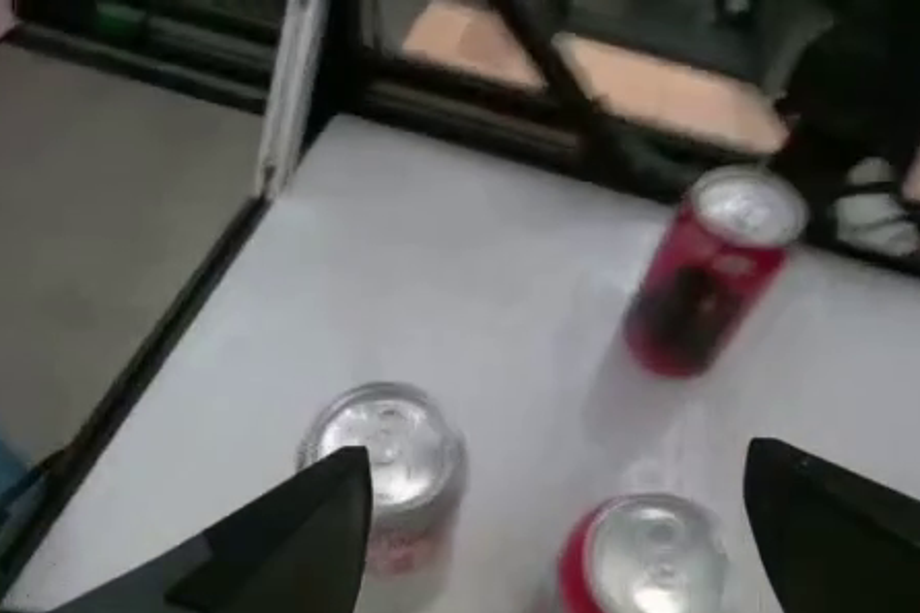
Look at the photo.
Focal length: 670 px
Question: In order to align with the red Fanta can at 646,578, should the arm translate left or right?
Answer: Going by the photo, right.

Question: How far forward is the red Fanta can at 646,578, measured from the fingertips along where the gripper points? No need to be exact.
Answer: Approximately 10 centimeters.

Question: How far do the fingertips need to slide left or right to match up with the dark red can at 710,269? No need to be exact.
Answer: 10 centimeters right to line up with the dark red can at 710,269.

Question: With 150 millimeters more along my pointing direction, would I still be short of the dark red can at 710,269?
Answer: Yes.

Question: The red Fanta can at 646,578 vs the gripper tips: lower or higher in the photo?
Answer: The red Fanta can at 646,578 is lower in the photo.

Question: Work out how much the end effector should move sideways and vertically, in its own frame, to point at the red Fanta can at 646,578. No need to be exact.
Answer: In the tool frame, pointing the fingers straight at the red Fanta can at 646,578 calls for a shift of 4 centimeters right and 9 centimeters down.

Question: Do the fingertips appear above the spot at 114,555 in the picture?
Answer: Yes.

